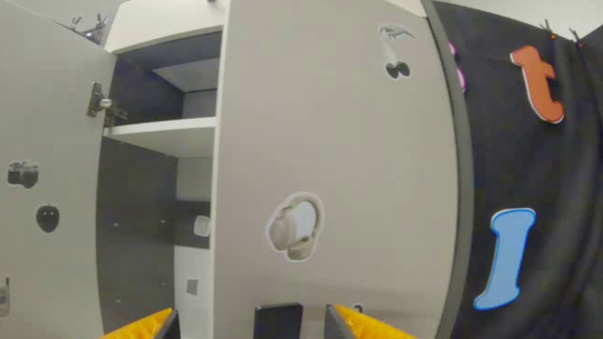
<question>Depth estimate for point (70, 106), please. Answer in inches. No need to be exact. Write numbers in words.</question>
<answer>Thirteen inches</answer>
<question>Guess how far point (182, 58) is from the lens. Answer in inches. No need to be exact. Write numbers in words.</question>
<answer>Eighteen inches</answer>
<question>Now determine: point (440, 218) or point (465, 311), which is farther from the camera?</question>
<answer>Point (465, 311)</answer>
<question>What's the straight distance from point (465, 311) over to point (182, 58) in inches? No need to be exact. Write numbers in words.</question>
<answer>Thirty-eight inches</answer>
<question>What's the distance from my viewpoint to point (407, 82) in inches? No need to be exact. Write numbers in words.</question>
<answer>Eleven inches</answer>
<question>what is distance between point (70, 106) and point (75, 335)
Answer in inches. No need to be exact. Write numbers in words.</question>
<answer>Sixteen inches</answer>
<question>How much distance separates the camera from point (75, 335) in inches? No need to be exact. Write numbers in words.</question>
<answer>Eleven inches</answer>
